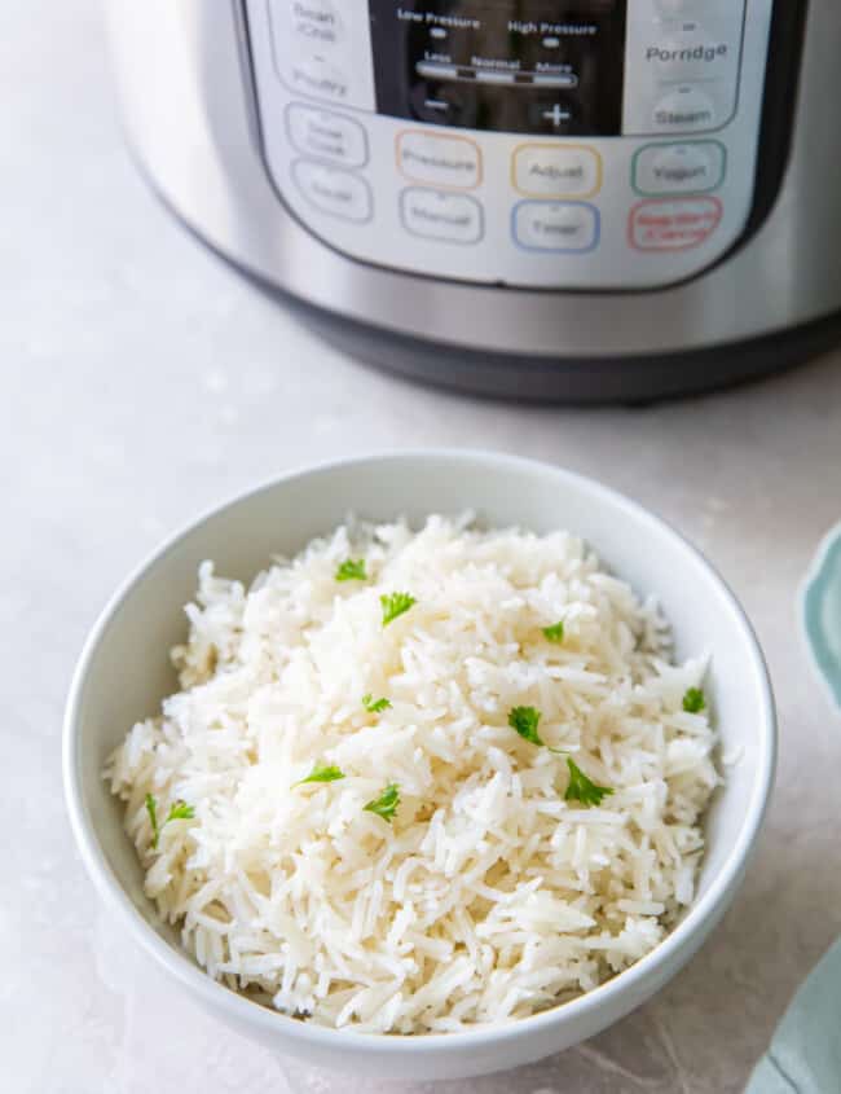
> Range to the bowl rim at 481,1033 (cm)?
47.1 centimeters
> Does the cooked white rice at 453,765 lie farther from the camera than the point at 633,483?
no
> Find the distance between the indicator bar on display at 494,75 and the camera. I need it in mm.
572 millimeters
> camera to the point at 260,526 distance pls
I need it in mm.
589 millimeters
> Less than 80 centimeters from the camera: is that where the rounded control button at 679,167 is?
yes
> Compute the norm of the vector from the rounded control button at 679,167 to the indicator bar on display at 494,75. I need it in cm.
5.7 centimeters
